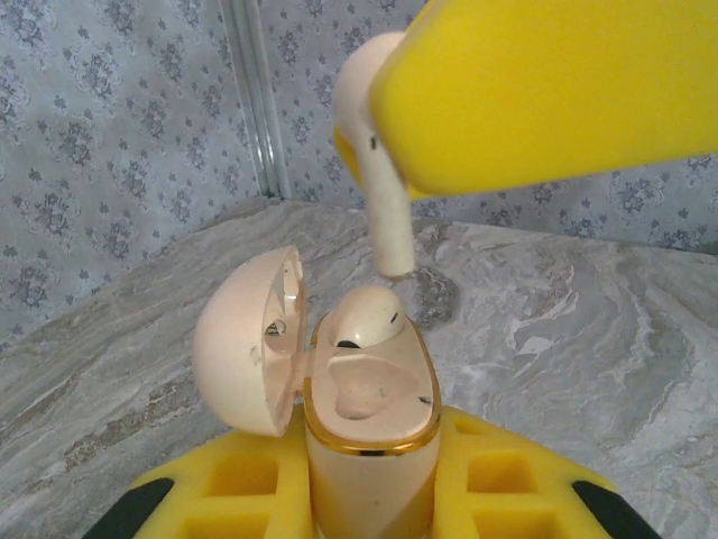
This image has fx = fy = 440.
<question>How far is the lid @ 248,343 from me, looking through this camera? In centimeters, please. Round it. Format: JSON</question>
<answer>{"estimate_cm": 6}</answer>
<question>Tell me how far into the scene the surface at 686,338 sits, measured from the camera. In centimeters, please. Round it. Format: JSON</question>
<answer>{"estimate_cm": 39}</answer>
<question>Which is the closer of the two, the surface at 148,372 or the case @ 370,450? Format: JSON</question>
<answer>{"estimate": "case @ 370,450"}</answer>
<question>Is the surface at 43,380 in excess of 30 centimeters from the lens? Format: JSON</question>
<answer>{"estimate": true}</answer>
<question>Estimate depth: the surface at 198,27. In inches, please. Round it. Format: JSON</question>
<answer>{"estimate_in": 25}</answer>
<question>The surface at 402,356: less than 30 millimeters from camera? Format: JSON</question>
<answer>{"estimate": false}</answer>
